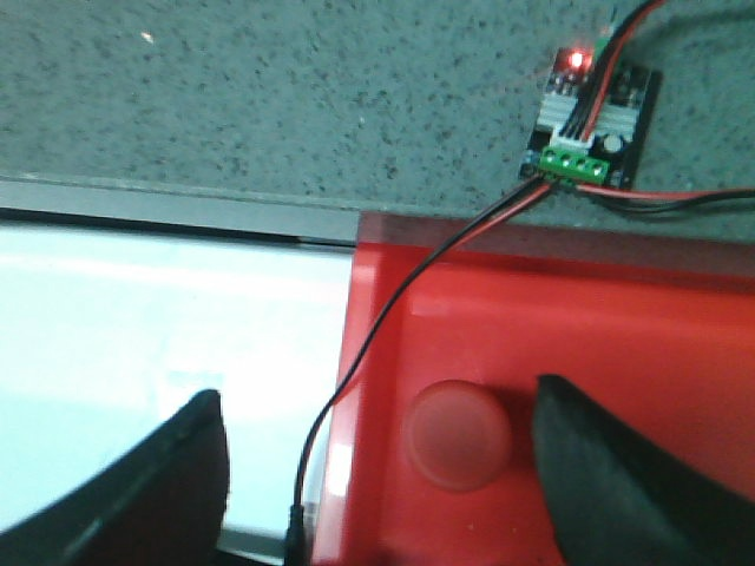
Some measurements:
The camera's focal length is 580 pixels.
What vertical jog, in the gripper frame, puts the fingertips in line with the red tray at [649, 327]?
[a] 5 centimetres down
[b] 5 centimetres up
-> a
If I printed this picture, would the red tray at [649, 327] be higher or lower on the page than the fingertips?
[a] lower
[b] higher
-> b
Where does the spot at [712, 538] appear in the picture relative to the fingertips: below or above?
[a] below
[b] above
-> a
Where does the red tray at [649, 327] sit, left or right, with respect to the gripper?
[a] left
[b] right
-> b
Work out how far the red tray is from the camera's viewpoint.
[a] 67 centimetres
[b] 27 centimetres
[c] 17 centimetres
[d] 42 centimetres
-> b
